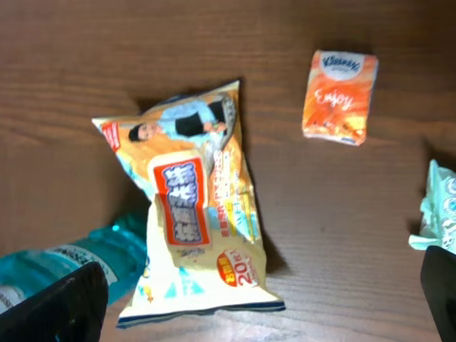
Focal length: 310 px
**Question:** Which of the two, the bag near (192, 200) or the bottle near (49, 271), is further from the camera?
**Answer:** The bag.

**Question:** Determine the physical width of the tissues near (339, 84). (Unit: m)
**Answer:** 0.052 m.

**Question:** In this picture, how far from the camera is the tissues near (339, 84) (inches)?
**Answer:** 10.1 in.

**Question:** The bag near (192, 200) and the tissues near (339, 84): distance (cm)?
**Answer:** 15.8 cm.

